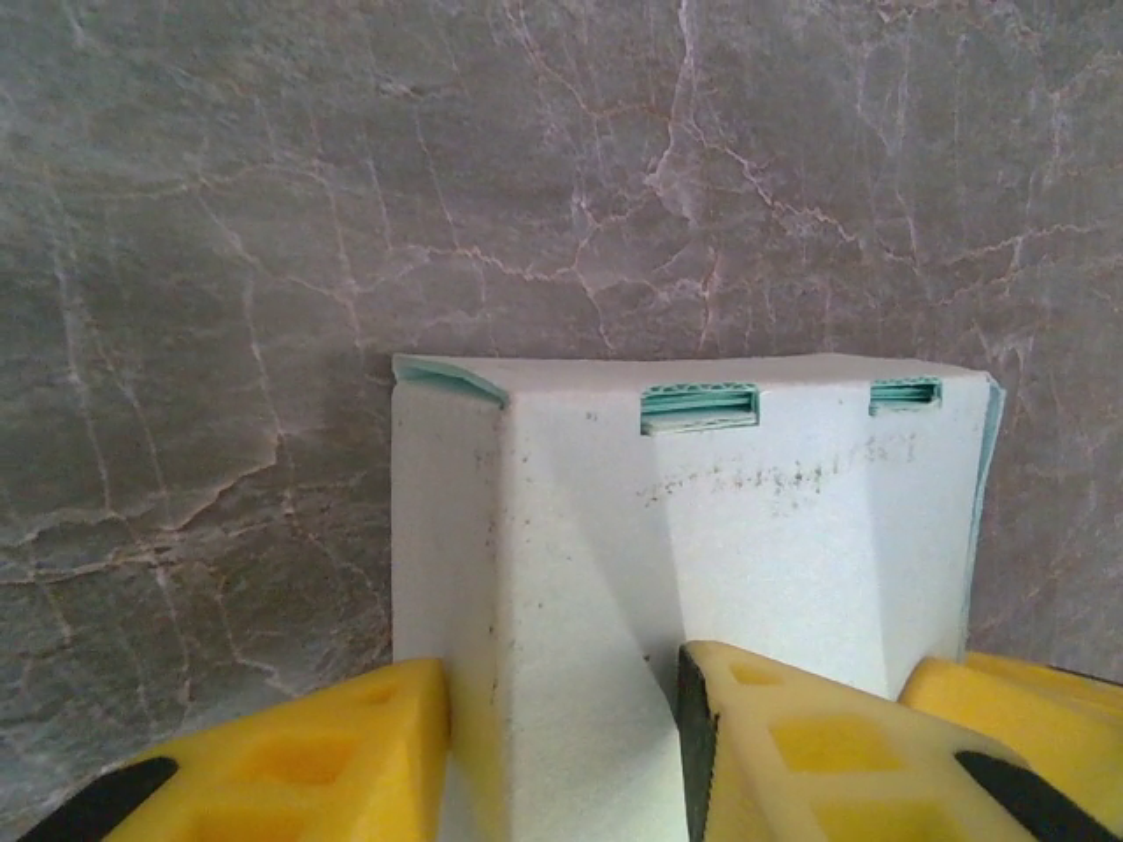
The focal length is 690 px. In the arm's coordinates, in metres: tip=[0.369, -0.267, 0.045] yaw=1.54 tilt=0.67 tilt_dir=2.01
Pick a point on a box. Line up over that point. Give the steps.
Box: at (704, 527)
Going straight down, the gripper lands at: (561, 678)
Gap right in the picture ≈ 0.016 m
Gap up in the picture ≈ 0.021 m
Picture right, in the arm's axes = (cos(yaw), sin(yaw)) = (cos(1.54), sin(1.54)) = (0.031, 1.000)
Picture up, in the arm's axes = (-sin(yaw), cos(yaw)) = (-1.000, 0.031)
Move = gap right × picture right + gap up × picture up = 0.016 × (0.031, 1.000) + 0.021 × (-1.000, 0.031) = (-0.021, 0.017) m
Goal = tip + move = (0.369, -0.267) + (-0.021, 0.017) = (0.348, -0.250) m
Length of the move = √((-0.021)² + 0.017²) = 0.027 m
Lined up before moving (within 0.02 m)? 0.027 ≥ 0.02, so no
